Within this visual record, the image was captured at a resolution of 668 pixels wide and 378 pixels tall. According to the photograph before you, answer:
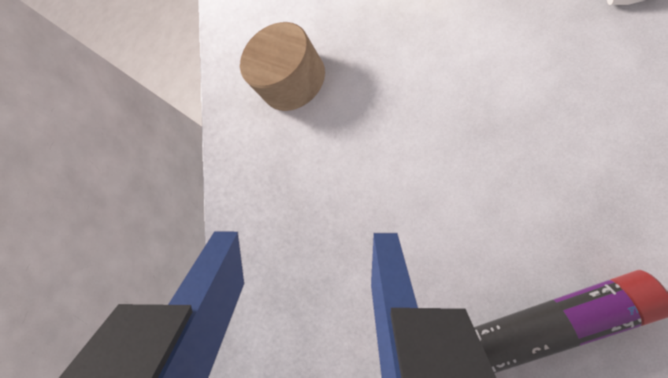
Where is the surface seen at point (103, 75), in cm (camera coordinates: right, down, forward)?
(-30.9, -15.3, 48.1)

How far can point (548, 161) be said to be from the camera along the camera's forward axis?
16.7cm

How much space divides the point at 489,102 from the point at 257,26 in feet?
0.561

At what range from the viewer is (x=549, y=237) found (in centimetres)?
15.8

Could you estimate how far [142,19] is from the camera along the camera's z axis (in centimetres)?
195.0

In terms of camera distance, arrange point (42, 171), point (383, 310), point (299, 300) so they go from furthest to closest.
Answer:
point (42, 171) > point (299, 300) > point (383, 310)

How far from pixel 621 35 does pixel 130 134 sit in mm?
532

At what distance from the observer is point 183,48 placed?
5.780 ft

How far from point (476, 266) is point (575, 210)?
4.9 centimetres

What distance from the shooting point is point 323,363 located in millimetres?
173

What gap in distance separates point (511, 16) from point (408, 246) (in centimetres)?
13.8

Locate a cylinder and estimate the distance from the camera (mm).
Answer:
[283,66], 202 mm

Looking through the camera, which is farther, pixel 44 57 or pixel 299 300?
pixel 44 57

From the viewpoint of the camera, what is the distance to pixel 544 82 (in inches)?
7.05

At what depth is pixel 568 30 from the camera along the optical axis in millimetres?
183

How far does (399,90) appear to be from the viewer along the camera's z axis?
0.205m

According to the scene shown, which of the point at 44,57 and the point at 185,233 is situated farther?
the point at 185,233

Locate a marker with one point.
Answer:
(573, 320)

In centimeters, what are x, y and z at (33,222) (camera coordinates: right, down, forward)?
(-29.3, 3.3, 35.0)
